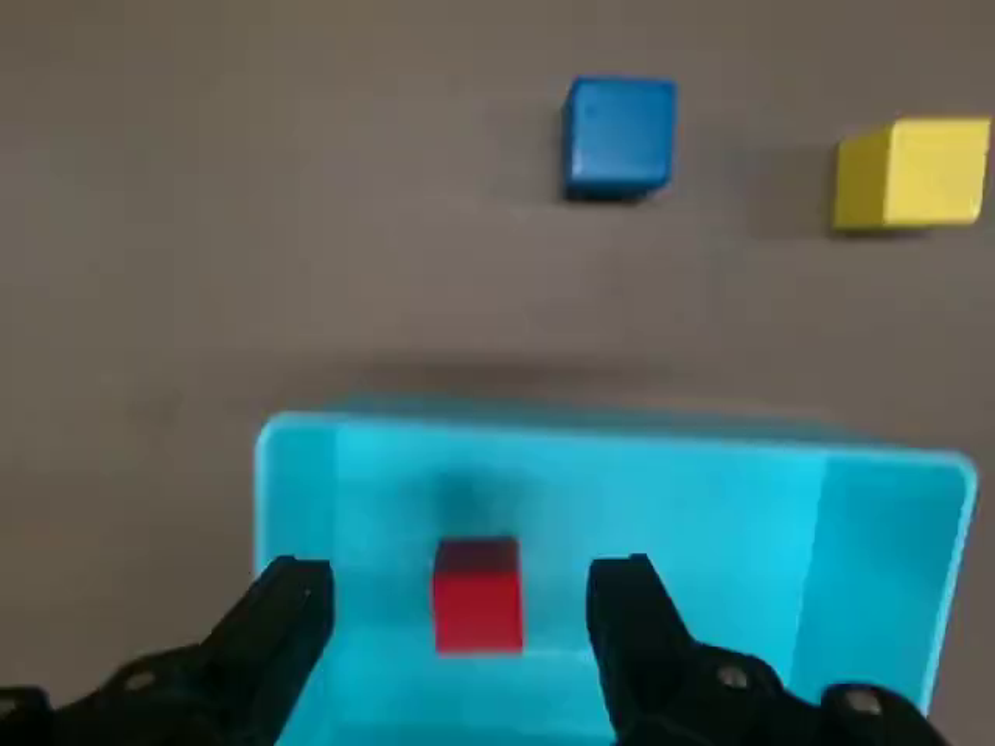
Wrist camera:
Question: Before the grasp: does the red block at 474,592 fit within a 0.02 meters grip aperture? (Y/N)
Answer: N.

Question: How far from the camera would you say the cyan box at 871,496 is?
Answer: Approx. 0.329 meters.

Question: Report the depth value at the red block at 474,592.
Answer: Approx. 0.318 meters.

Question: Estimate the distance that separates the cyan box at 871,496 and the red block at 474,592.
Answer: Approx. 0.224 meters.

